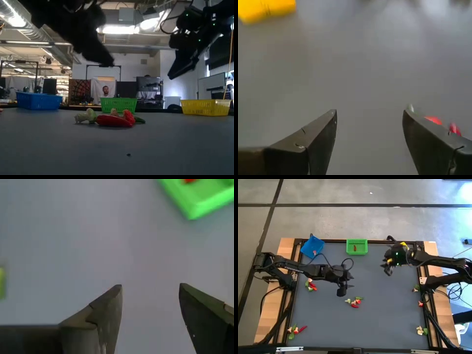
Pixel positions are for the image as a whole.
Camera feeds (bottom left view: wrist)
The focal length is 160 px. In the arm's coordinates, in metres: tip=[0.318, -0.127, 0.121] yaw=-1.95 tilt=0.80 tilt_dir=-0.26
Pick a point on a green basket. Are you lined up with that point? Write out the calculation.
Green basket: at (207, 192)
Spot straight below the gripper: (151, 316)
Gap right in the image ~ 0.109 m
Gap up in the image ~ 0.212 m
Image right, in the arm's axes = (cos(yaw), sin(yaw)) = (cos(-1.95), sin(-1.95)) = (-0.370, -0.929)
Image up, in the arm's axes = (-sin(yaw), cos(yaw)) = (0.929, -0.370)
Move = gap right * image right + gap up * image up = 0.109 * (-0.370, -0.929) + 0.212 * (0.929, -0.370) = (0.157, -0.180) m
Target = tip + move = (0.318, -0.127) + (0.157, -0.180) = (0.475, -0.307) m
Distance to move = sqrt(0.157**2 + (-0.180)**2) = 0.239 m
Lined up (within 0.02 m)? 0.239 >= 0.02, so no
